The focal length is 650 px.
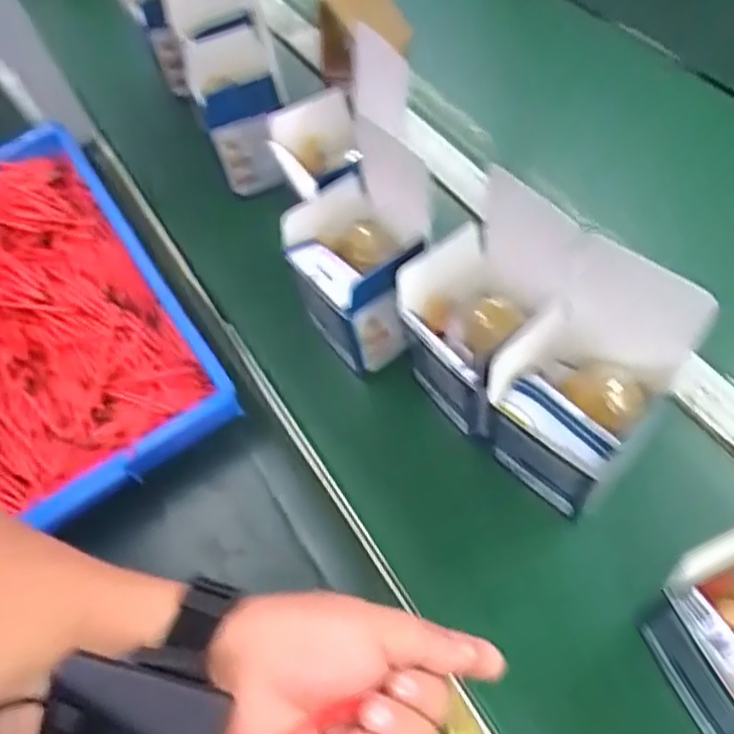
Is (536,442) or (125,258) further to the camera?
(125,258)

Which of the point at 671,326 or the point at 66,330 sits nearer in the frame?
the point at 671,326

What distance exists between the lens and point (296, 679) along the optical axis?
11.50 inches

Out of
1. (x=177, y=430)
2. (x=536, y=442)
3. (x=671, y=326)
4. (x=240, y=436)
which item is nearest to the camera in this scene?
(x=671, y=326)

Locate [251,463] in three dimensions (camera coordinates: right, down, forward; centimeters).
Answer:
(-9.9, 8.2, 56.3)

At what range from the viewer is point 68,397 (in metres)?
0.566

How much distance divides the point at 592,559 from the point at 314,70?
0.661 m

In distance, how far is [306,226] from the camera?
530 mm

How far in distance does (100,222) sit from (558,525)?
1.651 ft

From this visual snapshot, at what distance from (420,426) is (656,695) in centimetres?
25.0

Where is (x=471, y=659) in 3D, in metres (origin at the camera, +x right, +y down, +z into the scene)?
(0.052, 0.145, 0.327)

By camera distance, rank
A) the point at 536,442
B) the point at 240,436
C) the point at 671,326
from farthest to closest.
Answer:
the point at 240,436 → the point at 536,442 → the point at 671,326

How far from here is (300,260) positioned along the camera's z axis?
0.497 meters

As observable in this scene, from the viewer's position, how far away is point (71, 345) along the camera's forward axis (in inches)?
22.56

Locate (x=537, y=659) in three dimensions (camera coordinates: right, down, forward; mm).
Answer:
(117, 201, 453)

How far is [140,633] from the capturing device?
0.286 metres

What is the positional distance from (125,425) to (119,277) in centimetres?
16.9

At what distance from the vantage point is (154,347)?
557 millimetres

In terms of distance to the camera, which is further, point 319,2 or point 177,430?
point 319,2

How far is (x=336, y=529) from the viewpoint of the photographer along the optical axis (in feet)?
1.789

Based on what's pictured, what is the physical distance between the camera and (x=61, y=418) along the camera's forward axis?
542mm

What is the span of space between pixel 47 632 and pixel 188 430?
0.792ft

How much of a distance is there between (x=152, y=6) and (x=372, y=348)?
0.520 metres
